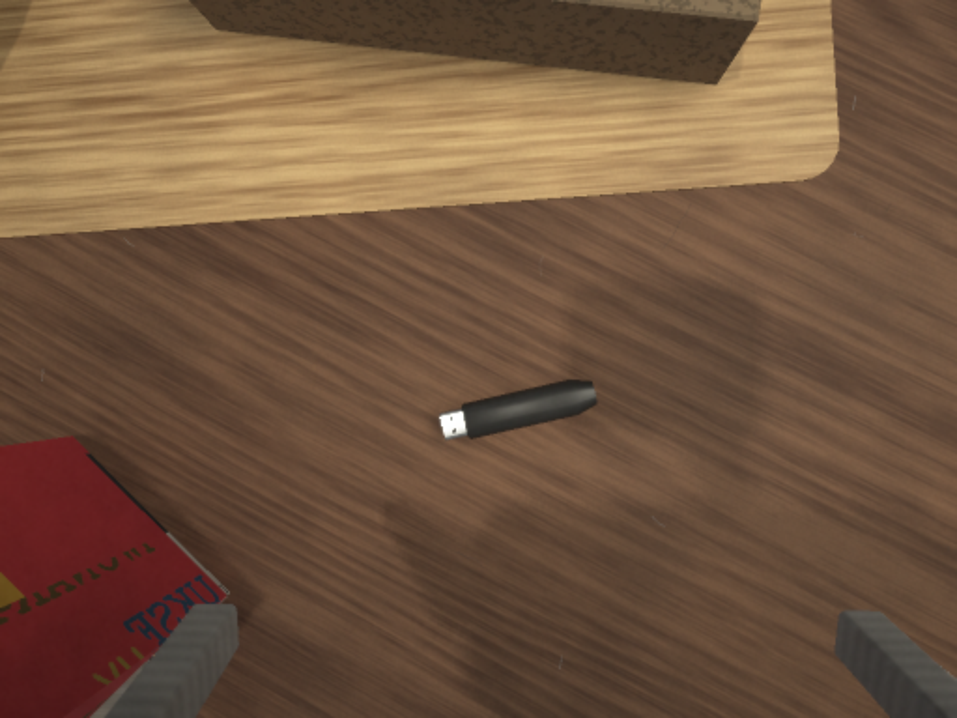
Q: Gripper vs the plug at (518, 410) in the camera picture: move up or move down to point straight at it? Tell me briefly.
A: Up, as the camera sees it.
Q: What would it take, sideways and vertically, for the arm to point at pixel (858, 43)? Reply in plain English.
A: 9.9 centimeters to the right and 12.0 centimeters up to line up with pixel (858, 43).
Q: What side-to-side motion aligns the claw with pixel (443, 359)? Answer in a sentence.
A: It comes to 2.0 centimeters to the left.
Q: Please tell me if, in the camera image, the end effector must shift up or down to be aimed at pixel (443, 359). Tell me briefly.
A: Up, as the camera sees it.
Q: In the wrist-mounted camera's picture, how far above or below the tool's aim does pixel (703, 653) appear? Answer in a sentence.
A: Pixel (703, 653) is 5.2 centimeters down.
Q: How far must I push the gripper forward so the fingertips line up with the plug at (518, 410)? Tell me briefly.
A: 7.8 centimeters or so.
